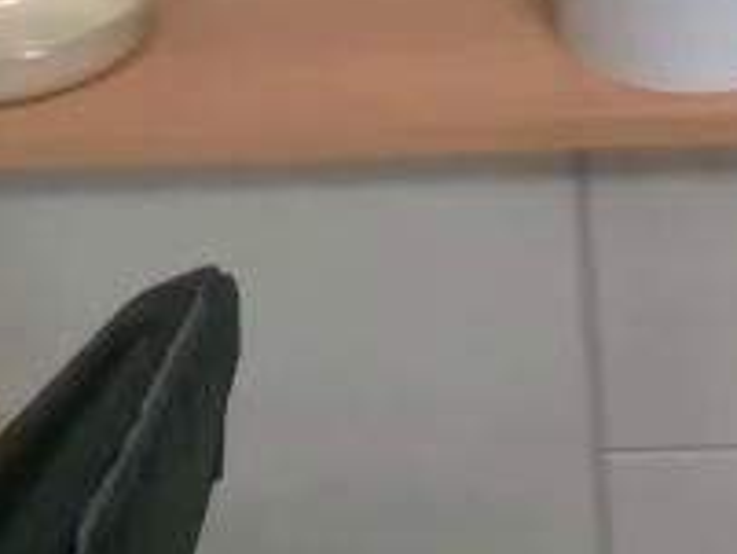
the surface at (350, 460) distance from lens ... 72.1 centimetres
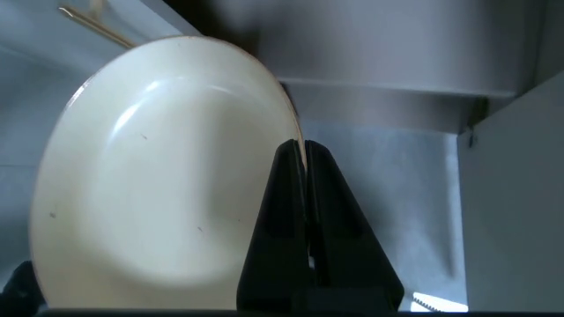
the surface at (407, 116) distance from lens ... 67.4 centimetres
